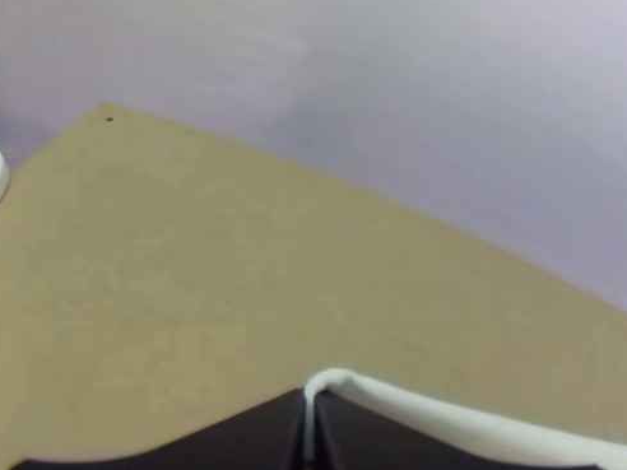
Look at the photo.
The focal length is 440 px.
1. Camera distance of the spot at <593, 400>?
Roughly 0.269m from the viewpoint.
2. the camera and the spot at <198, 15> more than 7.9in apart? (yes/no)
yes
